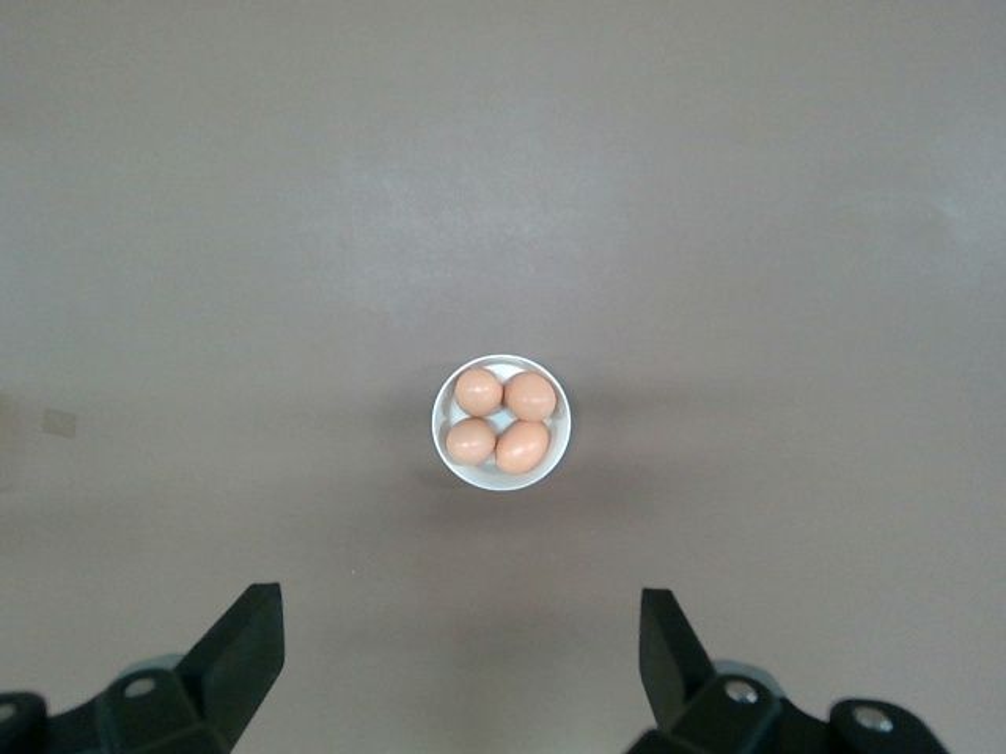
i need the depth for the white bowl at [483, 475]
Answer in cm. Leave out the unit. 53.5
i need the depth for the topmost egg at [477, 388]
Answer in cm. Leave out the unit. 51.2
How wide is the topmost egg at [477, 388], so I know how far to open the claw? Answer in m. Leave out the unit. 0.040
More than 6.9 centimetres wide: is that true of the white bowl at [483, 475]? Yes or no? yes
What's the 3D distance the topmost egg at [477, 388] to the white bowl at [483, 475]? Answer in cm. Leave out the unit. 7.9
